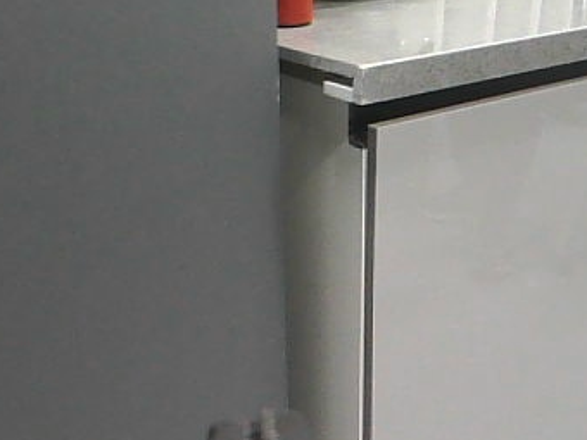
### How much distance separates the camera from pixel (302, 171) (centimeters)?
Around 108.4 cm.

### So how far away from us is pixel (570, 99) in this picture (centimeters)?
Maybe 115.5 cm.

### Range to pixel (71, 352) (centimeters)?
73.4 cm, roughly.

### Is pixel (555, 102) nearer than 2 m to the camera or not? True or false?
true

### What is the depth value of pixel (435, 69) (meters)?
Its depth is about 0.978 m.

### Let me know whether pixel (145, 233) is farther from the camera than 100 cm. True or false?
false

